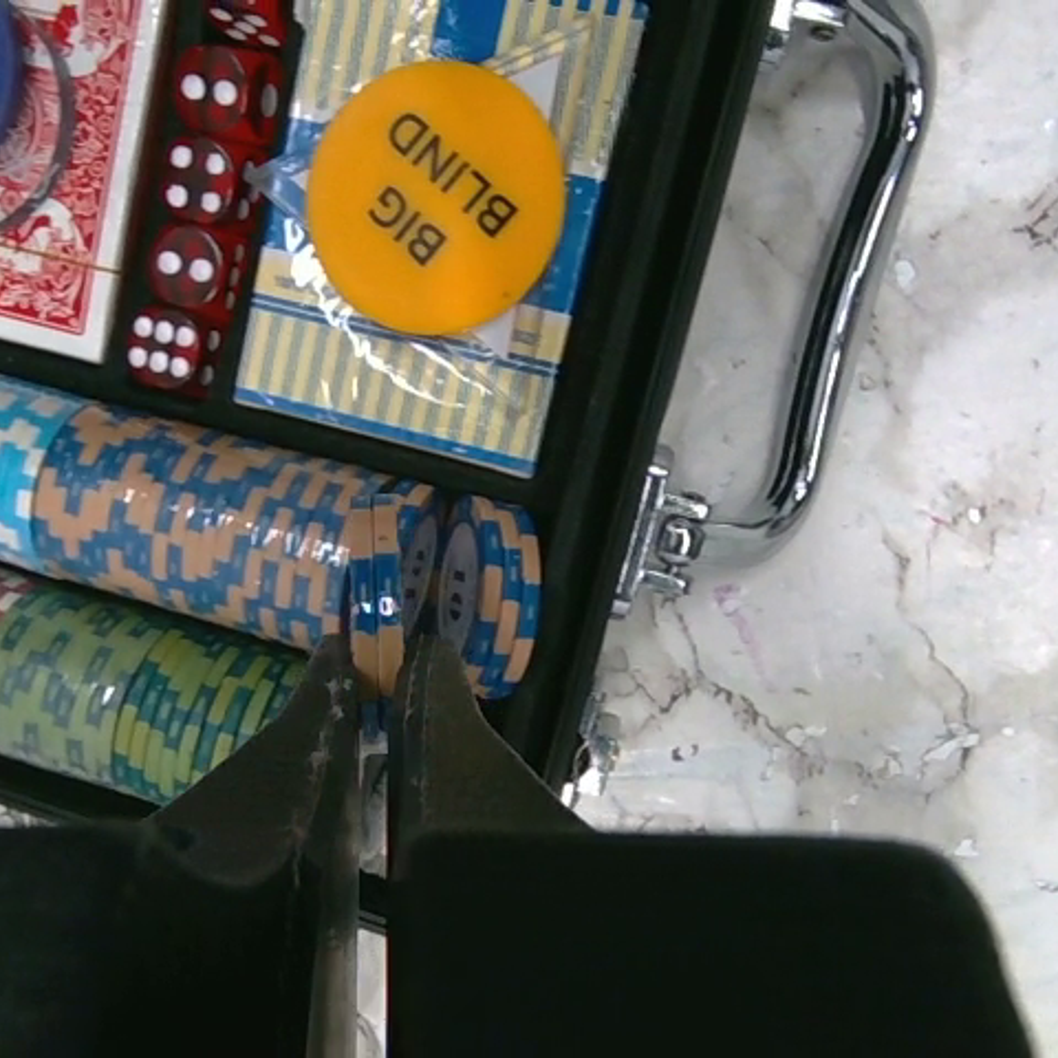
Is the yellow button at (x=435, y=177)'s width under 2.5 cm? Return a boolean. False
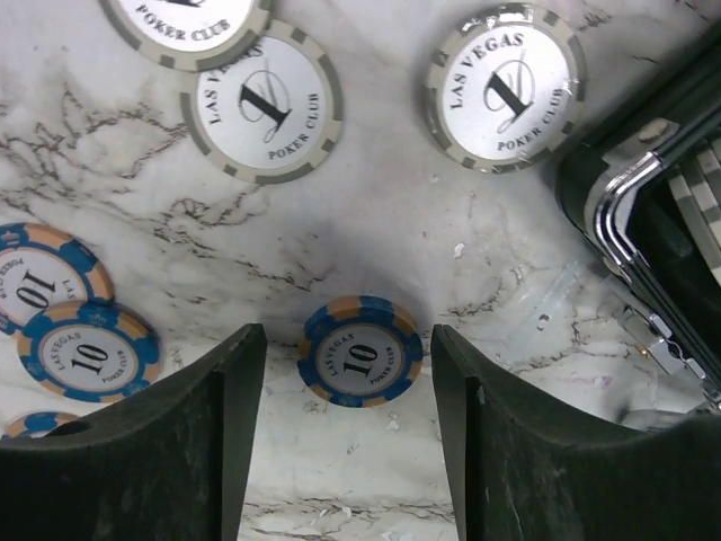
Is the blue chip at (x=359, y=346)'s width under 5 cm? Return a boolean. True
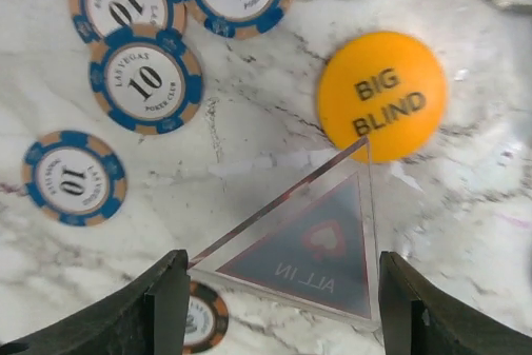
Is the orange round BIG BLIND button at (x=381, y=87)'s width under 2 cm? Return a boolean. False
